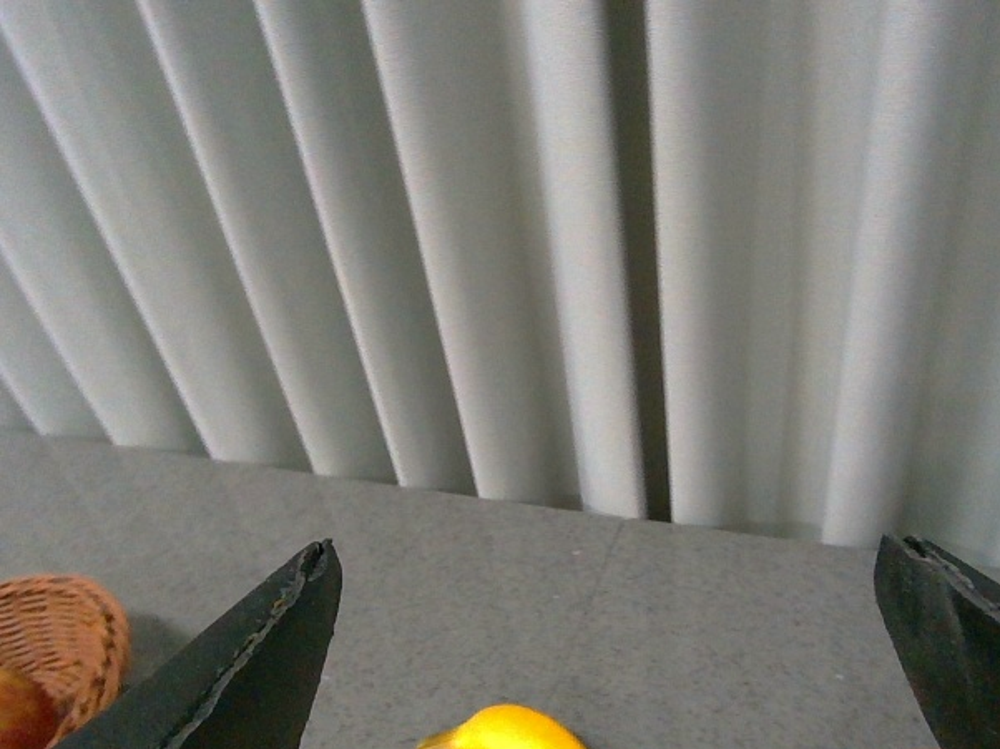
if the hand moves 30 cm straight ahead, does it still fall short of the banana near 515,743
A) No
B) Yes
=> A) No
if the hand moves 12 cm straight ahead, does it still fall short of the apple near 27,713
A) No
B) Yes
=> B) Yes
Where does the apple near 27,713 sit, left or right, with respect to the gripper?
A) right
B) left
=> B) left
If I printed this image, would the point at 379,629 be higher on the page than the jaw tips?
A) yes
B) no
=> B) no
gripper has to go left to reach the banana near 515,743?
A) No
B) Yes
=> B) Yes
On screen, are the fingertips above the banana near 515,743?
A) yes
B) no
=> A) yes
